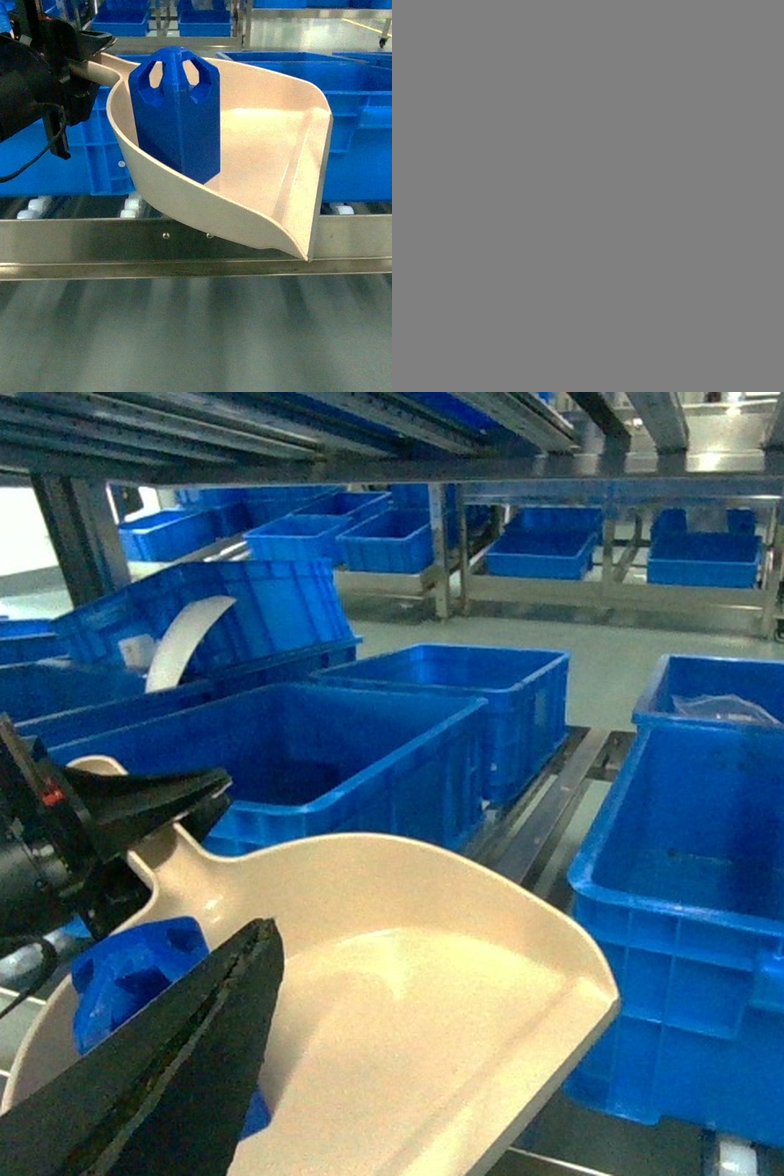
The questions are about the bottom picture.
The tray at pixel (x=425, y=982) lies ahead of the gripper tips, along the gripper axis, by 0.154 meters.
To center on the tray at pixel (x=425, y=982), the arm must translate left.
